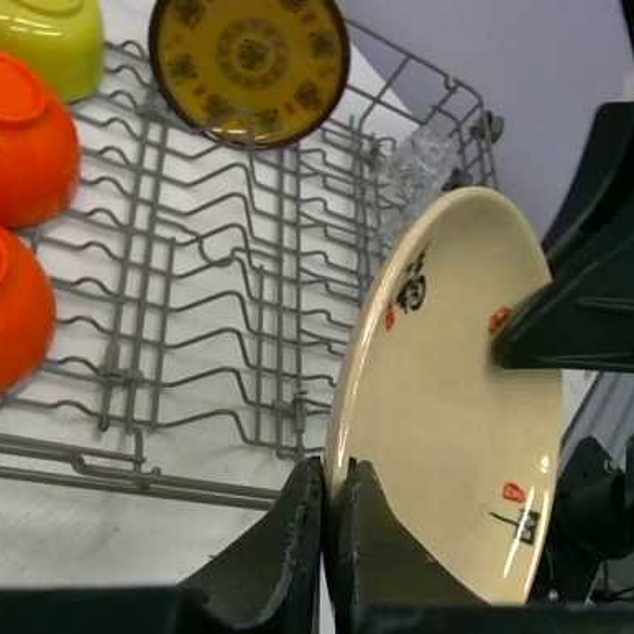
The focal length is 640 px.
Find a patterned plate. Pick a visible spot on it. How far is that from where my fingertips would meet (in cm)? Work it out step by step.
Where the fingertips would meet: pixel (334, 505), depth ≈ 14.8 cm
Patterned plate: pixel (252, 69), depth ≈ 49.1 cm
Ahead = object depth - fingertip depth = 49.1 - 14.8 = 34.3 cm
Right of the fingertips ≈ -8.3 cm
Down from the fingertips ≈ -27.9 cm
Straight-line distance = √(ahead² + right² + down²) = √(34.3² + (-8.3)² + (-27.9)²) = 45.0 cm
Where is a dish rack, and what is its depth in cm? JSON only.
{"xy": [212, 266], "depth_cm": 47.4}
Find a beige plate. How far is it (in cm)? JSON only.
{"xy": [455, 431], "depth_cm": 21.5}
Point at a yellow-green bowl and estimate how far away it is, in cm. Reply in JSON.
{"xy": [55, 33], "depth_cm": 41.2}
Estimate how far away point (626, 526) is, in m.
0.49
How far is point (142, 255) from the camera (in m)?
0.44
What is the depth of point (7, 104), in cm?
35.8
